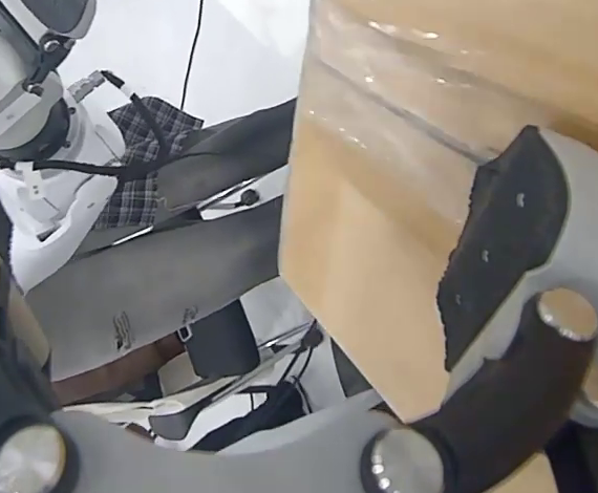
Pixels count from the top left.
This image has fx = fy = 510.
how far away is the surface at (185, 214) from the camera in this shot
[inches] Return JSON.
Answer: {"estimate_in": 34.1}
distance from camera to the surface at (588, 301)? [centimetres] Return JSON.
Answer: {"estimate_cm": 7.8}
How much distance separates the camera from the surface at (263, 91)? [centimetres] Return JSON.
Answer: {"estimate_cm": 152.3}
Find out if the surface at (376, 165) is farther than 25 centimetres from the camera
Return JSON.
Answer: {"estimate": false}
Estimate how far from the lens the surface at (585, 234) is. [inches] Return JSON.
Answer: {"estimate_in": 3.1}
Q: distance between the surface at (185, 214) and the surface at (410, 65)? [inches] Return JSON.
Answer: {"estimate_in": 30.7}
